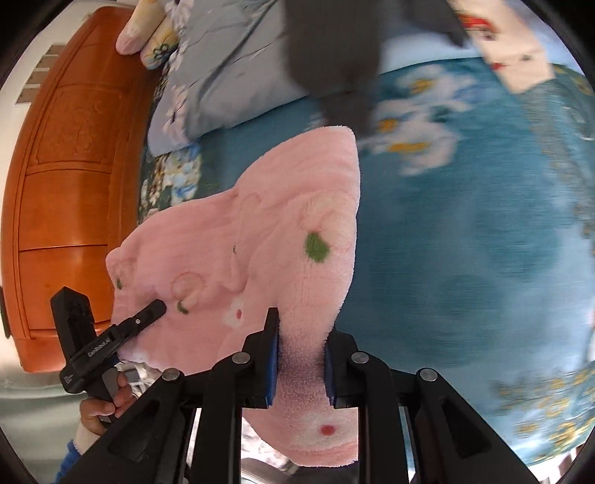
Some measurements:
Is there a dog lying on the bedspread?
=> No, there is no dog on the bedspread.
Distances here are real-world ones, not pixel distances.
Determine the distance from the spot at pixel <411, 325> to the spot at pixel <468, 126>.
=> 0.226 meters
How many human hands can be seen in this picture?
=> There is one human hand in view.
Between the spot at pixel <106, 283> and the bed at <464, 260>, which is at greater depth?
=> the spot at pixel <106, 283>
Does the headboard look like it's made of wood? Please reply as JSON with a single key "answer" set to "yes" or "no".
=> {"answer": "yes"}
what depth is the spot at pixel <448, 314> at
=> 0.193 meters
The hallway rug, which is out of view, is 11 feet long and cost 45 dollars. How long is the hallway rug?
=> 11 feet long
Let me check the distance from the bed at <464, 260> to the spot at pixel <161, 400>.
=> 0.248 meters
